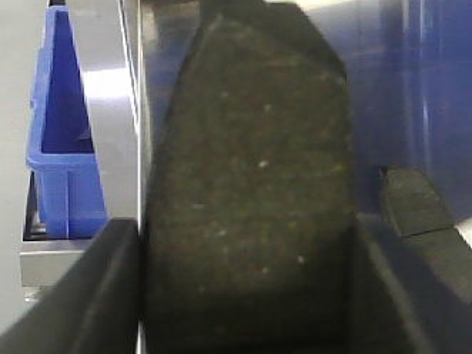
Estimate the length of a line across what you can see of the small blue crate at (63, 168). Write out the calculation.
True size ~ 26.3 cm
Opposite edges: (40, 51), (77, 237)
Size in pixels = sqrt((77 - 40)**2 + (237 - 51)**2) = 190 px
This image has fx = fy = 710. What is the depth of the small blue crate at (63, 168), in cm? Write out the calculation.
Distance from the camera = focal length * true size / size in pixels = 710 * 26.3 / 190 = 98.3 cm
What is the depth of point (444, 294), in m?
0.091
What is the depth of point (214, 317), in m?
0.108
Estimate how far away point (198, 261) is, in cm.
10.6
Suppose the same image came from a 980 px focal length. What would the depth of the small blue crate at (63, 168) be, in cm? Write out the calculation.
Distance from the camera = focal length * true size / size in pixels = 980 * 26.3 / 190 = 135.7 cm
